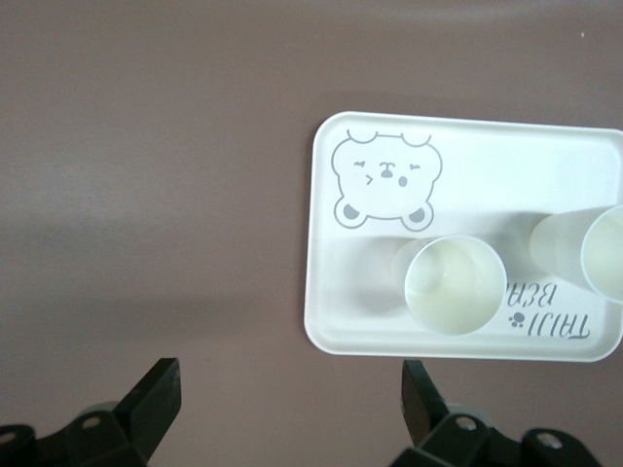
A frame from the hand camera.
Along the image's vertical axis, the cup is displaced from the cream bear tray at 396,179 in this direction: down.
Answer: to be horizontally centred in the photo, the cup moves left.
